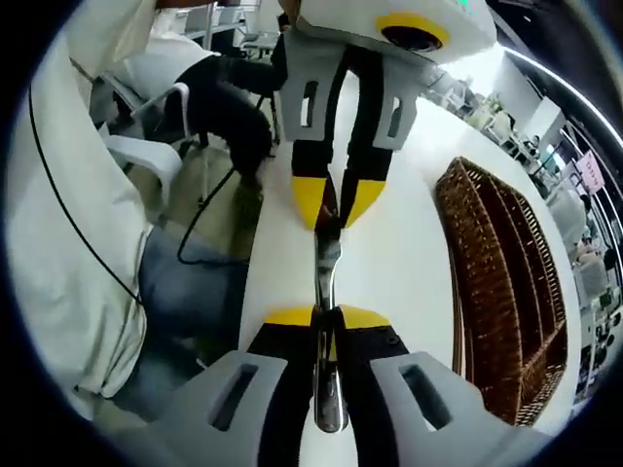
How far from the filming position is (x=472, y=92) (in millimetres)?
2615

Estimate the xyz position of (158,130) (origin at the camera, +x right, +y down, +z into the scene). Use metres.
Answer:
(-0.693, -0.365, 0.606)

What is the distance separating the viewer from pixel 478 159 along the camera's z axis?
15.49 inches

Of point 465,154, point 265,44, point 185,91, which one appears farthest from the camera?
point 265,44

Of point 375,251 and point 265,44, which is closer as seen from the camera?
point 375,251

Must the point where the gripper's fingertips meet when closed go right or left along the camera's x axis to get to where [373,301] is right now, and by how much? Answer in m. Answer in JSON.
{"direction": "right", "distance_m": 0.025}

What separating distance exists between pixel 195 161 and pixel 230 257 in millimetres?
986

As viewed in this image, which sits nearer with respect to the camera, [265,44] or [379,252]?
[379,252]

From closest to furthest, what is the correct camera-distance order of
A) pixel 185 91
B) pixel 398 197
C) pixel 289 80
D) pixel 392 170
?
pixel 289 80, pixel 398 197, pixel 392 170, pixel 185 91

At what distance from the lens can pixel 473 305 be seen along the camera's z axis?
0.448ft

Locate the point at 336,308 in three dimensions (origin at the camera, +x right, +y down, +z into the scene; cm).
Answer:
(0.7, 4.9, 10.3)

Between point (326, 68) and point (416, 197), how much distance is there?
177 mm

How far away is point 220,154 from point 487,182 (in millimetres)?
1259

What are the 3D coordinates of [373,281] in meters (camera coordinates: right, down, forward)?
(0.038, 0.048, 0.146)

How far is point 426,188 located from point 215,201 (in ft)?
3.189

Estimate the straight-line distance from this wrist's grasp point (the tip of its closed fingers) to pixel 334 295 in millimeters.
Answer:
6

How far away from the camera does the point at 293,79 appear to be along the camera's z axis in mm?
85

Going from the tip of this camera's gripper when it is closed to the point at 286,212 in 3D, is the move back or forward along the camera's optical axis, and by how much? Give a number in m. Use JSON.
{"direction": "forward", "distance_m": 0.032}

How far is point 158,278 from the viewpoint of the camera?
0.240 metres

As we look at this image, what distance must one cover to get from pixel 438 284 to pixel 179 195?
114.2 centimetres

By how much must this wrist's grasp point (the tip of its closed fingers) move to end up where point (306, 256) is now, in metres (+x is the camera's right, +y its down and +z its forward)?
(-0.023, -0.028, 0.016)

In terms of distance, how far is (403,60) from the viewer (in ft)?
0.259

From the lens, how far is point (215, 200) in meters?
0.942

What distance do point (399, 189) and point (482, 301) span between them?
5.78 inches

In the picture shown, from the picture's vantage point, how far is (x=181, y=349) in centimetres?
24.1

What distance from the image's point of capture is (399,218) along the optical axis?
0.190m

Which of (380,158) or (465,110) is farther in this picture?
(465,110)
